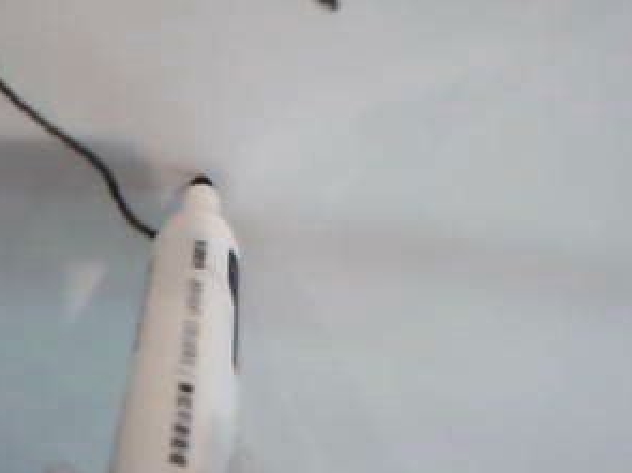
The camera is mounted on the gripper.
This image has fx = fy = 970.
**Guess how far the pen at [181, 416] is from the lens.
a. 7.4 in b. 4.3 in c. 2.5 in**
b.

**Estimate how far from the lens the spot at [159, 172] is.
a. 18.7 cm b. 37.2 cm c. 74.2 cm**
a.

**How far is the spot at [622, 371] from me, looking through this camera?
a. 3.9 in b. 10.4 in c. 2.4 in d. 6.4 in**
d.

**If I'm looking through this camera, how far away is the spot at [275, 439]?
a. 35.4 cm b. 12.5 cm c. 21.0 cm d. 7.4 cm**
c.

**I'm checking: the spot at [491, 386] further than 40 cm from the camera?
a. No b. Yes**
a.

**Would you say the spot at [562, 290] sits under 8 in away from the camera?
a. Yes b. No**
a.

